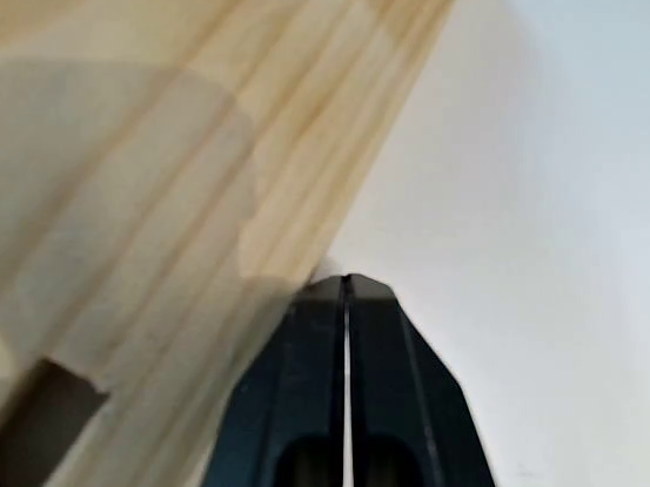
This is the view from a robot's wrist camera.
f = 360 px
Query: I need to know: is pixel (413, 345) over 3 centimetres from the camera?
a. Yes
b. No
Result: a. Yes
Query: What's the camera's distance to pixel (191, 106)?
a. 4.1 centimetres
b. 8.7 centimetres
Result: b. 8.7 centimetres
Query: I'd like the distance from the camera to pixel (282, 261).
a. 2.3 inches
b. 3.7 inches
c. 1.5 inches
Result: b. 3.7 inches
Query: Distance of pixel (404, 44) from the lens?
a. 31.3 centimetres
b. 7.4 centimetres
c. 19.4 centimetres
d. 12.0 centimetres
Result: d. 12.0 centimetres
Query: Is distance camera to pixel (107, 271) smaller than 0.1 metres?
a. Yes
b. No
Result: a. Yes
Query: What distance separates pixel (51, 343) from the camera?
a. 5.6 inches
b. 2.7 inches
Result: b. 2.7 inches
